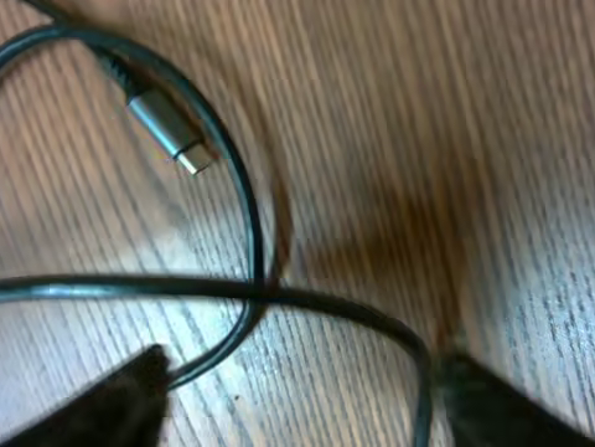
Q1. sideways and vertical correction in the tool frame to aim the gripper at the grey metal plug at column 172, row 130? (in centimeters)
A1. left 4.0 / up 4.4

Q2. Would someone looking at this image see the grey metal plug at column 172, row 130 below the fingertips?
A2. no

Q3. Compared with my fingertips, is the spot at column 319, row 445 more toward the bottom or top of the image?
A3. bottom

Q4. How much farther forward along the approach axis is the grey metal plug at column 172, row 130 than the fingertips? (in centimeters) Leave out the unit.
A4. 4.9

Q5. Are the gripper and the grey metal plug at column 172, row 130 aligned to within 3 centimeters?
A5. no

